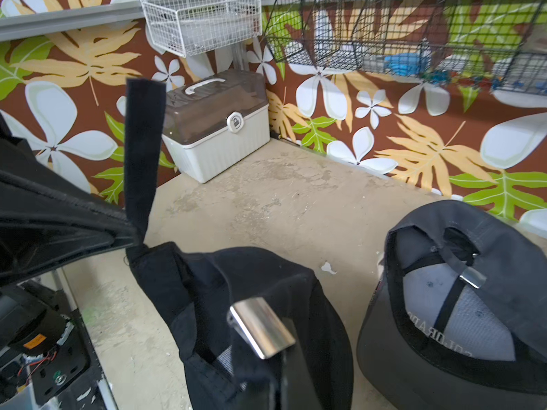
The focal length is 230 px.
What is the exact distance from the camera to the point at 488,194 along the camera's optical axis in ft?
1.74

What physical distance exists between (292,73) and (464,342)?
721 millimetres

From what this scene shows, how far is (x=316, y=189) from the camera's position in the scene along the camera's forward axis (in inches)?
25.17

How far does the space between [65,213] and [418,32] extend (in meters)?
0.62

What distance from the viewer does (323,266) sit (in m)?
0.47

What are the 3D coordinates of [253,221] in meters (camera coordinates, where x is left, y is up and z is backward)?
(0.049, -0.039, -0.577)

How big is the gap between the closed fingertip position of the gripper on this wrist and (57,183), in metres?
0.13

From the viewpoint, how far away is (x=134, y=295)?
469mm

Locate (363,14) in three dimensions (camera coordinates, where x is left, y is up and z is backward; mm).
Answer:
(-201, 395, -508)

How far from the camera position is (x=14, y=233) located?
12.2 cm

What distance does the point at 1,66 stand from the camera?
44.7 cm

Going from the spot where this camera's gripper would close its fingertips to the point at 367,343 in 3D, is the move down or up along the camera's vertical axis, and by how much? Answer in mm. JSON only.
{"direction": "down", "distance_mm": 116}

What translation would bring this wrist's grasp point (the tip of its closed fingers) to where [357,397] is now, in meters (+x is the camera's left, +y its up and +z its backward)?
(-0.116, -0.200, -0.226)

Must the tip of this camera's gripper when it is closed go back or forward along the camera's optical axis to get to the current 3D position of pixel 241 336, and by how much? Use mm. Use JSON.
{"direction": "back", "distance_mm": 19}

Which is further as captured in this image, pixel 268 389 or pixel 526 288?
pixel 526 288

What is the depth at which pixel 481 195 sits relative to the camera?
1.775 ft

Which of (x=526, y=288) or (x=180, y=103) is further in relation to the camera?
(x=180, y=103)

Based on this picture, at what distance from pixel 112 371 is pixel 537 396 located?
0.55 meters

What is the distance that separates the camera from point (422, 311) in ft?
1.07

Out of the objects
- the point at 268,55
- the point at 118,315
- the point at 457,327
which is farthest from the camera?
the point at 268,55

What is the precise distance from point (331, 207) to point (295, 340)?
20.60 inches

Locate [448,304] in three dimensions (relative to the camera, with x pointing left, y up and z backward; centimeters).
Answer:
(-25.3, -13.4, -33.0)

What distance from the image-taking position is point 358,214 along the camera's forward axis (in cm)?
55.8

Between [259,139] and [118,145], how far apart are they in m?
0.42

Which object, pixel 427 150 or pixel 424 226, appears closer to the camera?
pixel 424 226

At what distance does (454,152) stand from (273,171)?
0.46m

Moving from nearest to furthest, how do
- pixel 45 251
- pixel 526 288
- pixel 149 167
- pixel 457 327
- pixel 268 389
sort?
pixel 268 389 → pixel 149 167 → pixel 45 251 → pixel 526 288 → pixel 457 327
